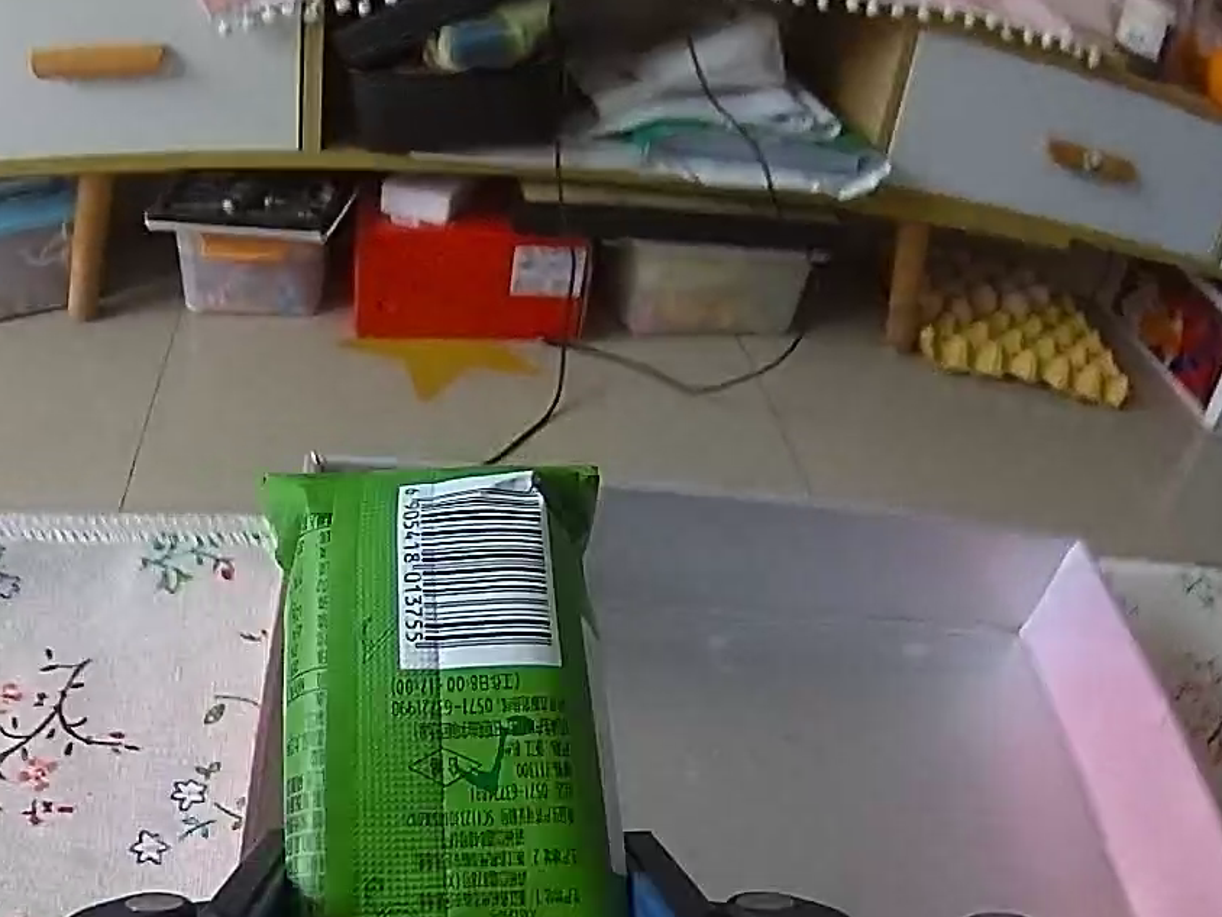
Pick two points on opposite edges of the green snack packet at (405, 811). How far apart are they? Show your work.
Physical size ≈ 4.2 cm
Endpoints: (284, 814), (617, 808)
Apparent size = √((617 − 284)² + (814 − 808)²) = 333 px
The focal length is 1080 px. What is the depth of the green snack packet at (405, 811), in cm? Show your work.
Distance = focal length × physical size / apparent size = 1080 × 4.2 / 333 = 13.6 cm
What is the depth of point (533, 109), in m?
0.867
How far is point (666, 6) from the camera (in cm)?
90.5
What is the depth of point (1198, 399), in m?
1.114
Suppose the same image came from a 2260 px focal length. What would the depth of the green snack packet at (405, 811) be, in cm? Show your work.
Distance = focal length × physical size / apparent size = 2260 × 4.2 / 333 = 28.5 cm
